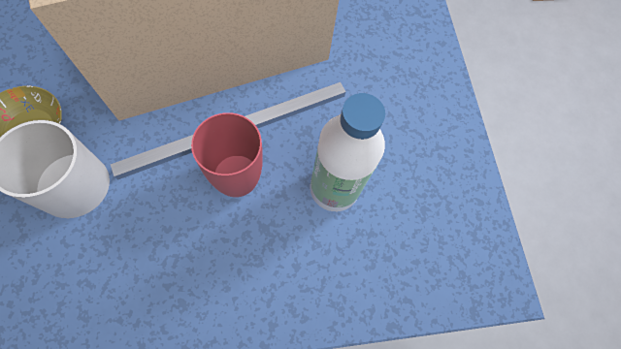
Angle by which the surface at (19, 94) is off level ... 52 degrees
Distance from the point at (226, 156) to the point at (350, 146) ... 177 millimeters
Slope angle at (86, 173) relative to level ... 89 degrees
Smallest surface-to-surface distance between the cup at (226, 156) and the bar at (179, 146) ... 18 millimeters
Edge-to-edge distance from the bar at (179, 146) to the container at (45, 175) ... 7 millimeters
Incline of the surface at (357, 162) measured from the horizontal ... 67 degrees
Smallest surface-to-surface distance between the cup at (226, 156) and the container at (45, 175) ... 99 millimeters
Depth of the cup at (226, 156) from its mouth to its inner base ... 79 millimeters
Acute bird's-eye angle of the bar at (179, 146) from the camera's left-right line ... 25 degrees
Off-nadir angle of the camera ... 21 degrees
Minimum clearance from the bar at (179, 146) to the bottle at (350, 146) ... 71 millimeters
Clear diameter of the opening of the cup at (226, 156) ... 58 millimeters
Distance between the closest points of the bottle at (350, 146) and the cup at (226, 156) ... 48 millimeters
